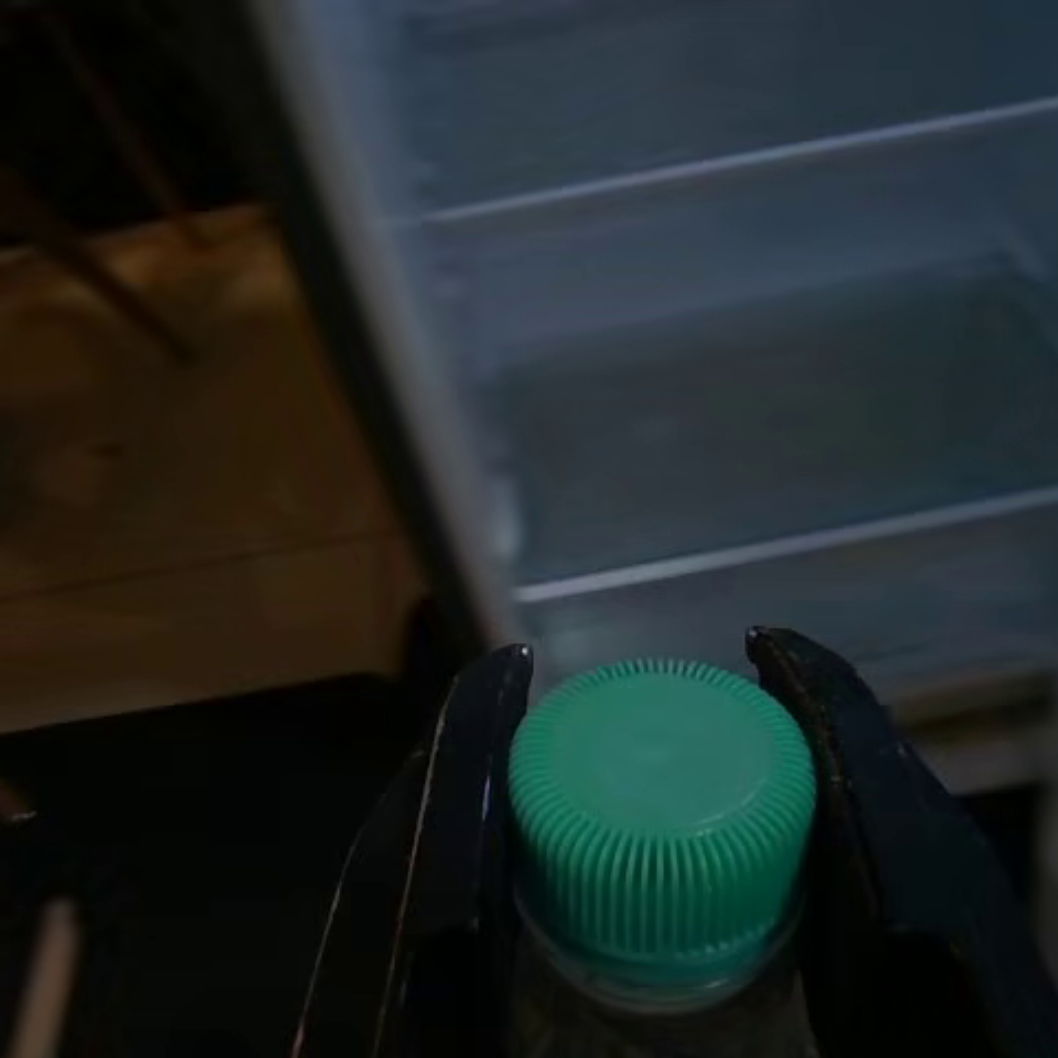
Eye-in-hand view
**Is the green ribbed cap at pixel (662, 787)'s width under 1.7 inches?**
Yes

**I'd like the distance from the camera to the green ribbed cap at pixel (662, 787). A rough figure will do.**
About 0.08 meters

